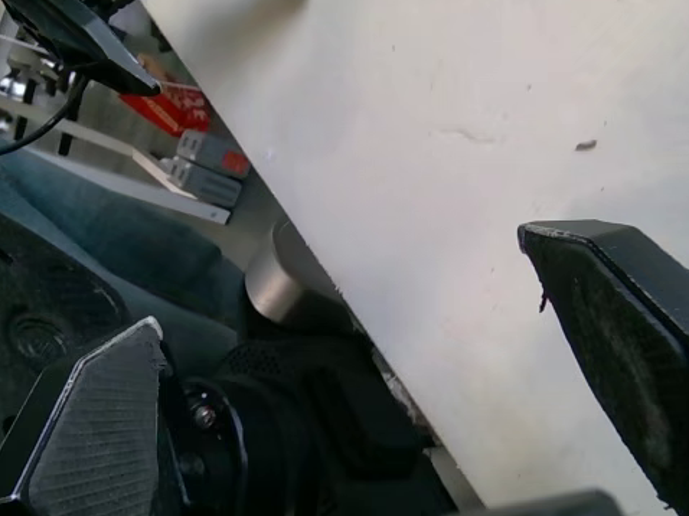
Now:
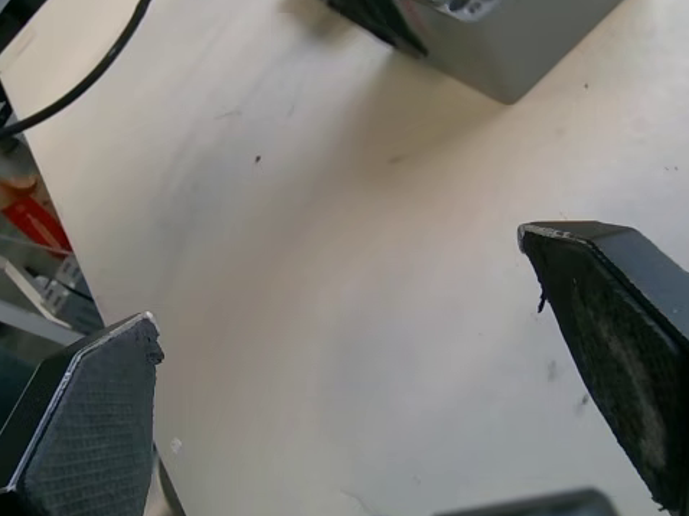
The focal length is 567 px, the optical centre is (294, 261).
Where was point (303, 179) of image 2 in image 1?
out of view
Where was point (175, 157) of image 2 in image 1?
out of view
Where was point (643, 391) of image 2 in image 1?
on the gripper
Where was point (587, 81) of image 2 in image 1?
out of view
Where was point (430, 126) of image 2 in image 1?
out of view
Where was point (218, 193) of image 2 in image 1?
out of view
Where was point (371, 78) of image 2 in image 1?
out of view
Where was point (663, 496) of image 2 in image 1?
on the gripper
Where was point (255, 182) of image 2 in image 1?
out of view
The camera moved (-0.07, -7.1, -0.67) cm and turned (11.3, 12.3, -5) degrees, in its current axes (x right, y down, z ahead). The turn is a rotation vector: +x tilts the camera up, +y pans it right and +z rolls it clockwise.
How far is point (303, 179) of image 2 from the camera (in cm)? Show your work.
Match in image 1: out of view, so can't triangulate
Estimated depth ~ 22.2 cm
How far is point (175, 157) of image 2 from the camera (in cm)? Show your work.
Match in image 1: out of view, so can't triangulate
Estimated depth ~ 28.3 cm
